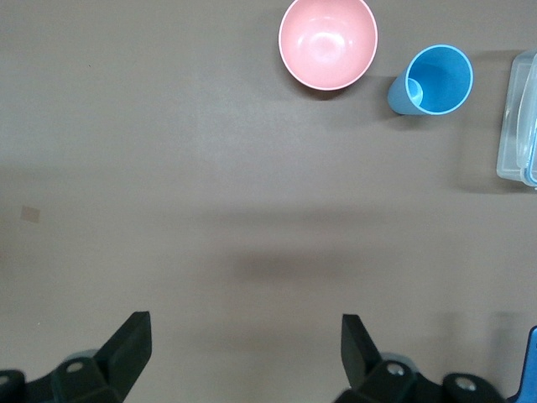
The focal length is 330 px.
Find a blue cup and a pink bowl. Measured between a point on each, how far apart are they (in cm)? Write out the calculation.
Blue cup: at (435, 83), depth ≈ 46.0 cm
Pink bowl: at (329, 38), depth ≈ 47.7 cm
Gap across the image ≈ 16.5 cm
Depth gap = 47.7 − 46.0 = 1.7 cm
Total distance = √(gap across the image² + depth gap²) = √(16.5² + 1.7²) = 16.6 cm
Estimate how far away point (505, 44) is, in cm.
48.8
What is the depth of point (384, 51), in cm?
49.1
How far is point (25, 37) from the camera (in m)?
0.494
